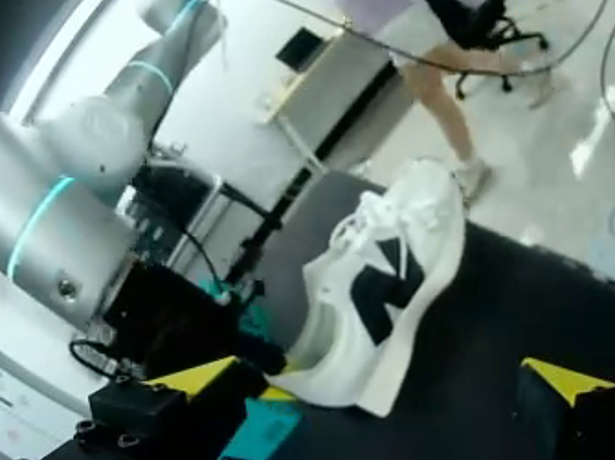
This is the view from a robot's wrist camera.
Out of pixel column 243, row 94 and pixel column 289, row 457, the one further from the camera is pixel column 243, row 94.
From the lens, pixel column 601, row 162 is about 1139 millimeters away.
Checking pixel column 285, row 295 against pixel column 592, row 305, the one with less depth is pixel column 592, row 305.
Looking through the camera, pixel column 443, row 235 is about 359 millimeters away.
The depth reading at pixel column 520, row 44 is 1940 millimeters.
